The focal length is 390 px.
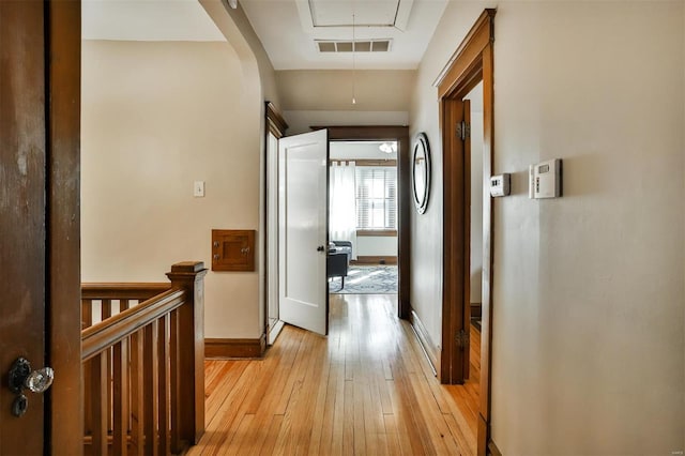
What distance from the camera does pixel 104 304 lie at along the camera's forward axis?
200cm

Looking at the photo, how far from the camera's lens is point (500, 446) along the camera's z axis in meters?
1.67

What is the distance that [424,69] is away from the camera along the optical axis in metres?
3.32

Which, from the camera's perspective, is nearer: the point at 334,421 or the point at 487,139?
the point at 487,139

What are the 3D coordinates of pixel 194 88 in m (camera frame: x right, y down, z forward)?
(-1.19, -1.12, 3.12)

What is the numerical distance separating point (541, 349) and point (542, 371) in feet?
0.24

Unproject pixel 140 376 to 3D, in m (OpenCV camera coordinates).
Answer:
(-0.82, 0.60, 1.57)

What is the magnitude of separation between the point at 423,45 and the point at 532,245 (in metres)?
2.37

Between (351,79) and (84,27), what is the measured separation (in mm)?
2208

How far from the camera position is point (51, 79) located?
78 centimetres

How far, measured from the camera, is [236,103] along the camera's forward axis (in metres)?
3.11

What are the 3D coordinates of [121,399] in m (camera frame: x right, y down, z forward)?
(-0.82, 0.64, 1.44)

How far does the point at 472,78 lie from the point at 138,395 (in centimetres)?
229

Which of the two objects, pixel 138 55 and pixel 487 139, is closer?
pixel 487 139

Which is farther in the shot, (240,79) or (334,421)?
(240,79)

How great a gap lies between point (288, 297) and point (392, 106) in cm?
227

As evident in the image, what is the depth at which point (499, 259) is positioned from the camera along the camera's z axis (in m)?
1.70

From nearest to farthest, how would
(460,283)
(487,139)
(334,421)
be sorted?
(487,139)
(334,421)
(460,283)

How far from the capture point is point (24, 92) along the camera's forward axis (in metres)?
0.71

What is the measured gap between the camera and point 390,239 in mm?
8891

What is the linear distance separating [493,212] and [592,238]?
74cm

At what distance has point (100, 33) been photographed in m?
2.95

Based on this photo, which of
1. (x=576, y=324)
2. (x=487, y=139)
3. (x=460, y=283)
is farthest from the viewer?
(x=460, y=283)
